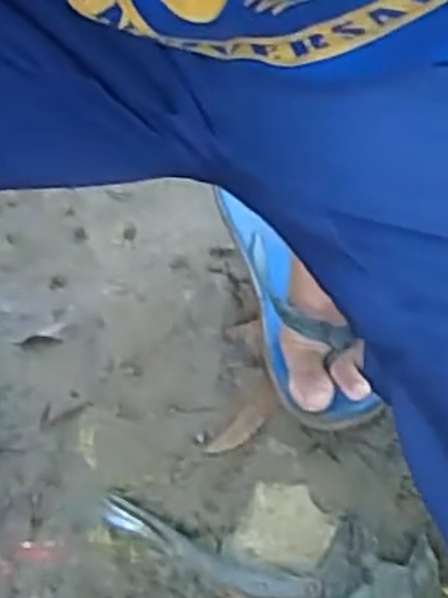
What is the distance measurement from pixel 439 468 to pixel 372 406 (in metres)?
0.252

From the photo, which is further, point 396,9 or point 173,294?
point 173,294

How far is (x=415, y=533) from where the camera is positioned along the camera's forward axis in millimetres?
575

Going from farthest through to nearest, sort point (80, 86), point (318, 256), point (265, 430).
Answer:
point (265, 430), point (318, 256), point (80, 86)

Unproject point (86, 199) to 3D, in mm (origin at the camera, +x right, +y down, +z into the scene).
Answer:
(-127, -92, 801)

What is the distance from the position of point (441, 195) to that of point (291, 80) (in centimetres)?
8.2

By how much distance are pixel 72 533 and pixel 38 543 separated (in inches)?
0.90

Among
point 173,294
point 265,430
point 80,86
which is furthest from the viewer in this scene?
point 173,294

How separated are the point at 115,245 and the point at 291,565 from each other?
33.6 centimetres

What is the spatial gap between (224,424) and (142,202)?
249 mm

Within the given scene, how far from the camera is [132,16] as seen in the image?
1.054 ft

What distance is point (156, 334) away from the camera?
69.6 centimetres

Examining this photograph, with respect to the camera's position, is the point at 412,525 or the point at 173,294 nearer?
the point at 412,525

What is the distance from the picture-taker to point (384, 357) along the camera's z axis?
1.357 ft

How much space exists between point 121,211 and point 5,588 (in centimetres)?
36.6

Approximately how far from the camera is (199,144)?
1.374ft

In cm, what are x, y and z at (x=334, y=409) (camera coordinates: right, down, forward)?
(8.3, 8.4, 64.6)

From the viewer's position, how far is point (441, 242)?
37.0 centimetres

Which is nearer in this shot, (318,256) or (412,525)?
(318,256)

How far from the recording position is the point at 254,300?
2.347 feet

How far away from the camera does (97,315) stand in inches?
28.08

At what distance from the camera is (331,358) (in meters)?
0.656

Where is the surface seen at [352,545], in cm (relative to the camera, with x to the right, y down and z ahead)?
(8.5, 16.3, 56.3)
